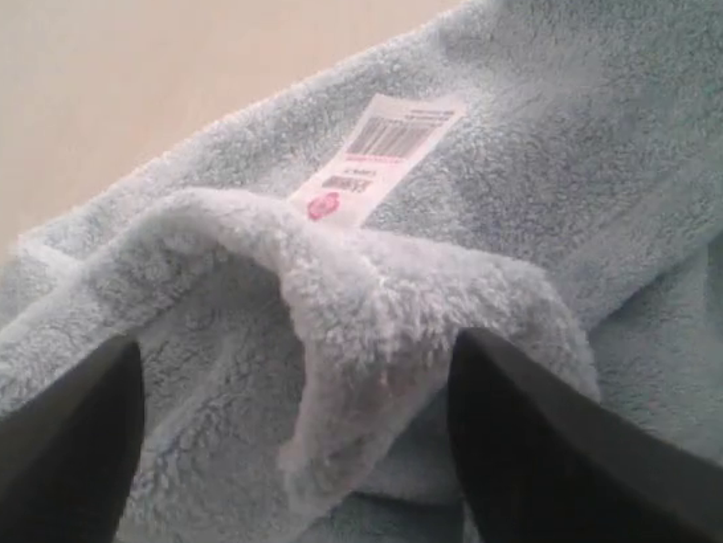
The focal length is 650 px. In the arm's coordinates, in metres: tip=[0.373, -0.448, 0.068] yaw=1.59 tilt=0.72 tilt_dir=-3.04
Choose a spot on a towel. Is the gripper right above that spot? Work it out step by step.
Towel: pixel (556, 227)
Going straight down, the gripper lands at: (305, 407)
Error right in the picture: about 0.070 m
Error up in the picture: about 0.058 m
Picture right, in the arm's axes = (cos(yaw), sin(yaw)) = (cos(1.59), sin(1.59)) = (-0.019, 1.000)
Picture up, in the arm's axes = (-sin(yaw), cos(yaw)) = (-1.000, -0.019)
Move = error right * picture right + error up * picture up = 0.070 * (-0.019, 1.000) + 0.058 * (-1.000, -0.019) = (-0.059, 0.069) m
Target = tip + move = (0.373, -0.448) + (-0.059, 0.069) = (0.314, -0.379) m
Length of the move = sqrt((-0.059)^2 + 0.069^2) = 0.091 m
Lined up (within 0.02 m)? 0.091 >= 0.02, so no
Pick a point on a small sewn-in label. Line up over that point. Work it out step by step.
Small sewn-in label: pixel (395, 134)
Going straight down, the gripper lands at: (305, 407)
Error right in the picture: about 0.026 m
Error up in the picture: about 0.092 m
Picture right, in the arm's axes = (cos(yaw), sin(yaw)) = (cos(1.59), sin(1.59)) = (-0.019, 1.000)
Picture up, in the arm's axes = (-sin(yaw), cos(yaw)) = (-1.000, -0.019)
Move = error right * picture right + error up * picture up = 0.026 * (-0.019, 1.000) + 0.092 * (-1.000, -0.019) = (-0.092, 0.024) m
Target = tip + move = (0.373, -0.448) + (-0.092, 0.024) = (0.281, -0.424) m
Length of the move = sqrt((-0.092)^2 + 0.024^2) = 0.095 m
Lined up to begin with (within 0.02 m)? 0.095 >= 0.02, so no
